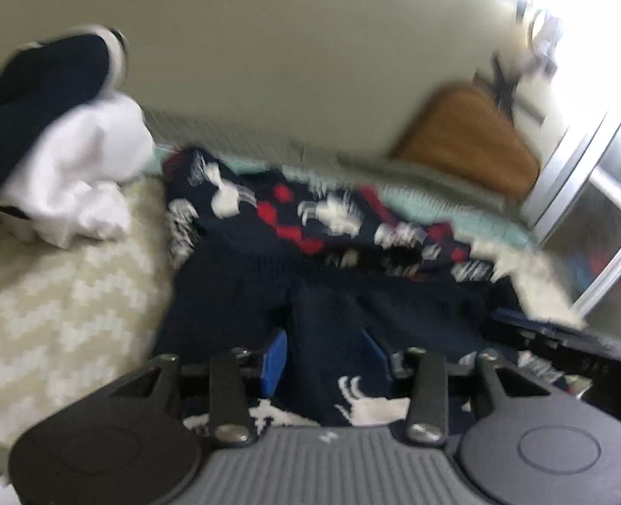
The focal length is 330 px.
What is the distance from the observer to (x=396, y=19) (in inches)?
14.65

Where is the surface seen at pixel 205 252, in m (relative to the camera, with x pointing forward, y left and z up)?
(0.217, 0.072, 0.000)

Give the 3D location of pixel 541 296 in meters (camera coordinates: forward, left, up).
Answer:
(0.423, -0.367, -0.070)

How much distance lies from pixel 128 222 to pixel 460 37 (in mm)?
527

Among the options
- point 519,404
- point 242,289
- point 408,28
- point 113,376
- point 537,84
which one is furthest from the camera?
point 537,84

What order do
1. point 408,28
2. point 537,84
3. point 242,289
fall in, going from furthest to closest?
point 537,84, point 408,28, point 242,289

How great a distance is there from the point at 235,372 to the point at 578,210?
0.832 metres

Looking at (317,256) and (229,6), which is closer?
(317,256)

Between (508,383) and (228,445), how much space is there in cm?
7.6

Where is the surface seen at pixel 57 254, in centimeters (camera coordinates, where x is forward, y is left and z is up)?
(18.3, 18.3, -0.1)

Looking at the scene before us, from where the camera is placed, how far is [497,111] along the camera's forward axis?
485 mm

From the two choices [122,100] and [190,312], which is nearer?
[190,312]

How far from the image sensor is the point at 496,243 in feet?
1.597

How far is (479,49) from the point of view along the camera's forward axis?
0.415m

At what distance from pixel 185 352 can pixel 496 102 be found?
2.007 ft

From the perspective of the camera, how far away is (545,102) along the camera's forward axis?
1.636 feet

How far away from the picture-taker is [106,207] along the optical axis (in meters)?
0.211

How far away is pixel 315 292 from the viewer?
236 mm

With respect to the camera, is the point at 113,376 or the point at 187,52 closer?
the point at 113,376

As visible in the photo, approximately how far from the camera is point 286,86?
423 millimetres

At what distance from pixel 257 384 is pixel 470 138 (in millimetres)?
570

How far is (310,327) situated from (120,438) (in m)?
0.167

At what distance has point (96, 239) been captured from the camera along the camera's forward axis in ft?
0.686
